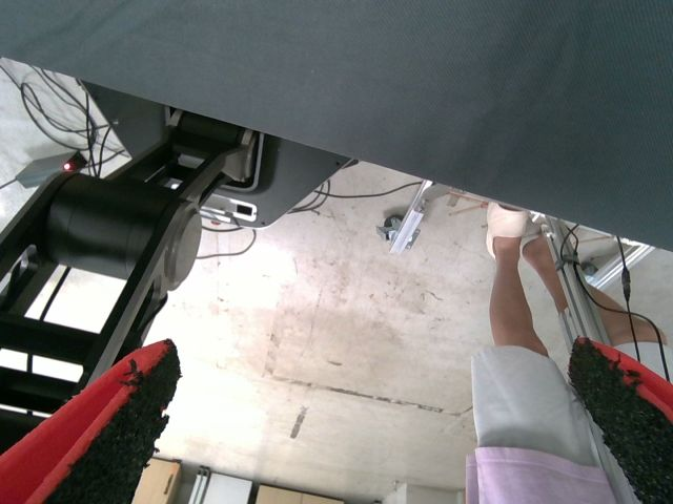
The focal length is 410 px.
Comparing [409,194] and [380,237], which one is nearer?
[409,194]

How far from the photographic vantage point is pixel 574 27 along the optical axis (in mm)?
167

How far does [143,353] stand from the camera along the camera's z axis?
0.084 m

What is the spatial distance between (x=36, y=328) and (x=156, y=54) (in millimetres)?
342

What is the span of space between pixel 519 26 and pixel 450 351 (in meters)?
1.800

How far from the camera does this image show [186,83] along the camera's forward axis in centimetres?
20.1

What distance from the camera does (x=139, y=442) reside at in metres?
0.077

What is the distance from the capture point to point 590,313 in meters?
0.855

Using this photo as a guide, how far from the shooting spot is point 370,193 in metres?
1.269

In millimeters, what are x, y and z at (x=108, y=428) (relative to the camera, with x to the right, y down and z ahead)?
(-39, 28, 67)

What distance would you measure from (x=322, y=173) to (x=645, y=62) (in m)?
0.683

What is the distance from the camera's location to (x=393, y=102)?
0.199 m

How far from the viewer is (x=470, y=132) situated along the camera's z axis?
20.5cm

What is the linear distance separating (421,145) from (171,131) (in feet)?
2.217

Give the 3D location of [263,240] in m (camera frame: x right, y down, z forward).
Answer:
(-0.269, -0.067, 1.450)

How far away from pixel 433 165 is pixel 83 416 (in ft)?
0.645

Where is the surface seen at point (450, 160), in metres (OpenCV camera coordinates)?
(0.060, -0.054, 0.218)

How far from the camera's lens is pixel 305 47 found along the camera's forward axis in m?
0.184

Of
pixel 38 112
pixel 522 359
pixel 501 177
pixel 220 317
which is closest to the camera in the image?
pixel 501 177

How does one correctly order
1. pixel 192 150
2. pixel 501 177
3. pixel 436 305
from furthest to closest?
pixel 436 305
pixel 192 150
pixel 501 177

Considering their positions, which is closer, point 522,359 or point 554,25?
point 554,25

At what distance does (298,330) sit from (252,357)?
36.4 centimetres

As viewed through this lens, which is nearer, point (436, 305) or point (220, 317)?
point (436, 305)
